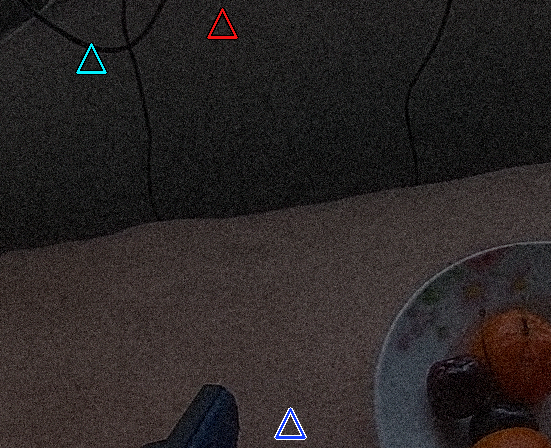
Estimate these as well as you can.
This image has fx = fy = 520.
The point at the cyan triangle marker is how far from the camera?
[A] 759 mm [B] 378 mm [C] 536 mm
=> B
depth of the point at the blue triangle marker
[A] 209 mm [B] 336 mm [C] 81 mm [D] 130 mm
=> A
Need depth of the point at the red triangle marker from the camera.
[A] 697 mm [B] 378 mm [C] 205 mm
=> B
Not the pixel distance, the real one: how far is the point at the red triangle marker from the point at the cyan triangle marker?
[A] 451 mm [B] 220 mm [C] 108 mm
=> C
